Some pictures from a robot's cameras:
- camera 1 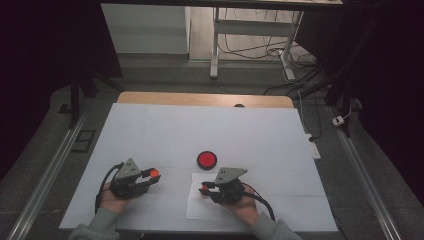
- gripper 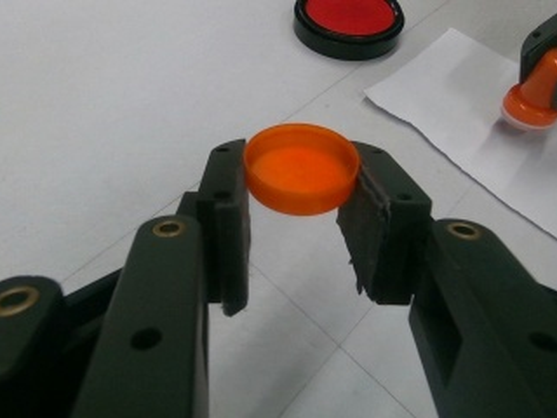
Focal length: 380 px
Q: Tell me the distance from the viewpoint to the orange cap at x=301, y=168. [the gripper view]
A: 9.8 centimeters
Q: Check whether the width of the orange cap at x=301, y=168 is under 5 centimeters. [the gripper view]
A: yes
